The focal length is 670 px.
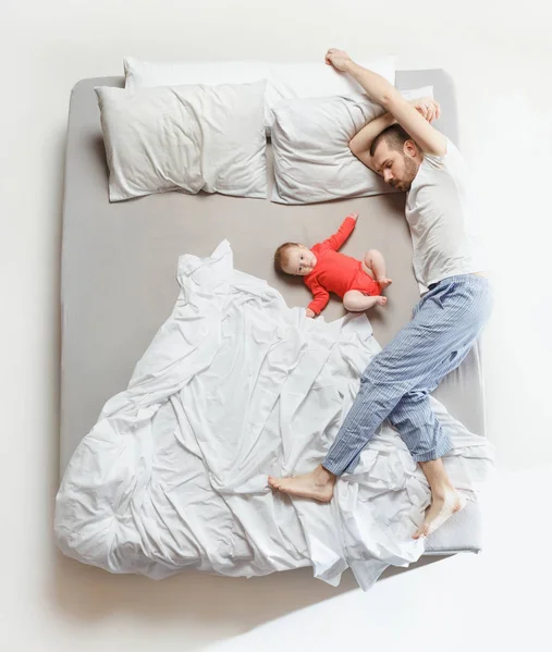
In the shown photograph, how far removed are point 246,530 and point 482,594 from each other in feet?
2.66

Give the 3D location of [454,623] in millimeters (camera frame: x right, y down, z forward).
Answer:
(531, 884, 2001)

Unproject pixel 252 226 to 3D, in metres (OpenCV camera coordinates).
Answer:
(-0.07, -0.30, 2.04)

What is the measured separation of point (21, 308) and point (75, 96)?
70cm

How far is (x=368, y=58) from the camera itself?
242 centimetres

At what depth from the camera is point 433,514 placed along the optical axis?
1.75 metres

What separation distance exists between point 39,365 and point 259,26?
1424mm

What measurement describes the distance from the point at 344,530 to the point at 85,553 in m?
0.67

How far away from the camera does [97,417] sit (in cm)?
189

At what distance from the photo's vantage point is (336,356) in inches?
74.8

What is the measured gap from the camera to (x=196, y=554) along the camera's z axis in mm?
1733

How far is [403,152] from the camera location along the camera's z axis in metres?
1.98

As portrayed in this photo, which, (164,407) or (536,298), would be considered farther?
(536,298)

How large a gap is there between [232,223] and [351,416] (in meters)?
0.69

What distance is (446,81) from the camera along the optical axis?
2157 mm

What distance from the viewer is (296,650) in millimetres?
1938

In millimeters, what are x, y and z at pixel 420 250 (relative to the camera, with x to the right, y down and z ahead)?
(427, -221, 1983)

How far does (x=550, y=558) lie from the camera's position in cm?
206

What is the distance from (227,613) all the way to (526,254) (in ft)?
4.91
